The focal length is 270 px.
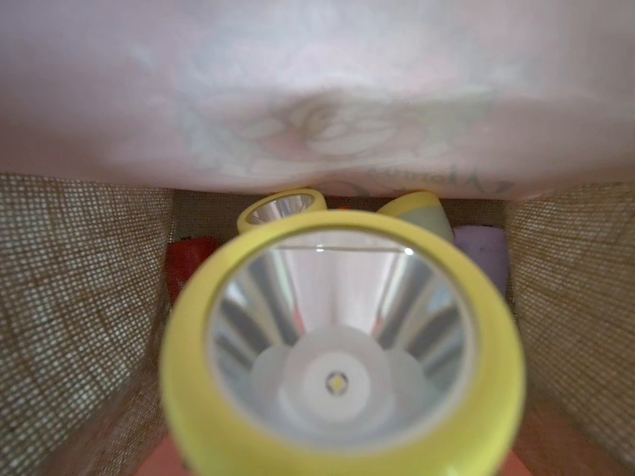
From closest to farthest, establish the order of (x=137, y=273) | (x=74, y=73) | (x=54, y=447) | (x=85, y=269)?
(x=74, y=73) < (x=54, y=447) < (x=85, y=269) < (x=137, y=273)

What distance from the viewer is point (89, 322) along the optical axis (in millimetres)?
117

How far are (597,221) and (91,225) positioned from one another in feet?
0.708

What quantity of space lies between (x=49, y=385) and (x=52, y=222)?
0.055 metres

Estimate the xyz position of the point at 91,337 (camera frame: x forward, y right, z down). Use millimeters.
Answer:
(117, -93, 39)

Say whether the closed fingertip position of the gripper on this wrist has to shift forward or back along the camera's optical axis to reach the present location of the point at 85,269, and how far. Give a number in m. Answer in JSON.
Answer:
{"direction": "forward", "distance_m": 0.025}

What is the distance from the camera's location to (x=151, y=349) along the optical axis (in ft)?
0.483

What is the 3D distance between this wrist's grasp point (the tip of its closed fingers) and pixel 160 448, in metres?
0.142

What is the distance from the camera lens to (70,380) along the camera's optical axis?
0.106 metres

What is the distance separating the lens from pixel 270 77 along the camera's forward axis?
5.2 centimetres

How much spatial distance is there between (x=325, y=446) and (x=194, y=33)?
3.34 inches

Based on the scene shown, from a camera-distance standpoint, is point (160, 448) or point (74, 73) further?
point (160, 448)

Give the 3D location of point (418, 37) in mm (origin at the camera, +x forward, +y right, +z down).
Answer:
(42, 16, -30)

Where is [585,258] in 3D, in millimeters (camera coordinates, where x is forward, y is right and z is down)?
(105, 113, 8)

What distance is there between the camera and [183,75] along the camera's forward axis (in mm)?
53

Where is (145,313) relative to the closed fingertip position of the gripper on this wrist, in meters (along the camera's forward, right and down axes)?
(0.053, -0.097, -0.015)

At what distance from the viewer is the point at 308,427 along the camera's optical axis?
0.077 meters

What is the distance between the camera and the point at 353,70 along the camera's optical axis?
4.9cm

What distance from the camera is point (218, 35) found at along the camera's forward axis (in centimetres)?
4.5

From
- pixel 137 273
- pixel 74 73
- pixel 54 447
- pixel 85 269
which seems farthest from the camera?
pixel 137 273

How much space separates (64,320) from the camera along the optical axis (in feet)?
0.352

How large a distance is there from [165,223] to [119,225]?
3.5 centimetres

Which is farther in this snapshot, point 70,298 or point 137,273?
point 137,273

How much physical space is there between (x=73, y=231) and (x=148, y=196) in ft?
0.163

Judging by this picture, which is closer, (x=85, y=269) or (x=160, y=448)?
(x=85, y=269)

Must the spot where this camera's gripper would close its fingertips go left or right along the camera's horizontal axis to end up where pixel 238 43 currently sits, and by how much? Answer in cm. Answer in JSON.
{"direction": "left", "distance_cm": 2.0}

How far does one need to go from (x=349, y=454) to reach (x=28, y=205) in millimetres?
131
